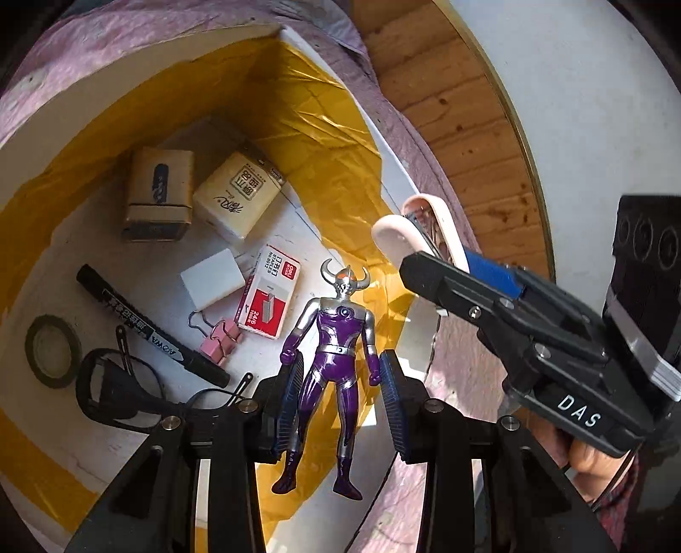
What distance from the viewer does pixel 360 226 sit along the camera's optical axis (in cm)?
23.7

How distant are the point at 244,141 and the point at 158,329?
170 mm

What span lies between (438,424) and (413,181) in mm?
439

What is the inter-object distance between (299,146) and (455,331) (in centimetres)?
43.6

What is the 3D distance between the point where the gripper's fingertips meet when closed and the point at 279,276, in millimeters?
101

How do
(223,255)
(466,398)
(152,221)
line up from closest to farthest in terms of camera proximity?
(152,221)
(223,255)
(466,398)

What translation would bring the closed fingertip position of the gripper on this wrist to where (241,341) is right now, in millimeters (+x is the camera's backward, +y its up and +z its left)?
(-64, -7, 77)

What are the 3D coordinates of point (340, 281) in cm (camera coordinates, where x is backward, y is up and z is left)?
(-13.9, 0.4, -0.1)

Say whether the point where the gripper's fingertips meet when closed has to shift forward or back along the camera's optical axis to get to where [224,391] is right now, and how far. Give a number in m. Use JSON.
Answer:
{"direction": "forward", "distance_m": 0.046}

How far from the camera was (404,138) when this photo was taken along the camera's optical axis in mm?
432

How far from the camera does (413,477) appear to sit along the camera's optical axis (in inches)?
13.72

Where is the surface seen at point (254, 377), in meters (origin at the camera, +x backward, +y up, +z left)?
(-0.198, -0.072, 0.069)

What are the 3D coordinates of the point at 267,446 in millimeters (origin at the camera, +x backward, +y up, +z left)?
(-62, -44, 20)

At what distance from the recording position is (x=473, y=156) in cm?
44.8

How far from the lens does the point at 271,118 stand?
17.5cm

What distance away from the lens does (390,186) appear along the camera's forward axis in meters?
0.190

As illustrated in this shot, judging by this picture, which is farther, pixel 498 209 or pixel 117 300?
pixel 498 209

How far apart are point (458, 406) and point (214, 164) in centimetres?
58.0

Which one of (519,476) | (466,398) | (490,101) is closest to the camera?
(519,476)

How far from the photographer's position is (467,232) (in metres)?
0.582

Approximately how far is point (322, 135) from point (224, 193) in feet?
0.281

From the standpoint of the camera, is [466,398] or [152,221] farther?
[466,398]

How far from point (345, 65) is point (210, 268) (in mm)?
417

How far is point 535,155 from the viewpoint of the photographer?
1.230ft

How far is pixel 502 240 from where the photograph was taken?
569 mm

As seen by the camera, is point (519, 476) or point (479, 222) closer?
point (519, 476)

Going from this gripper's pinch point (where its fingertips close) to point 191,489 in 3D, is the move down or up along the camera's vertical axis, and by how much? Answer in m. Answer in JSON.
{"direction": "down", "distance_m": 0.021}
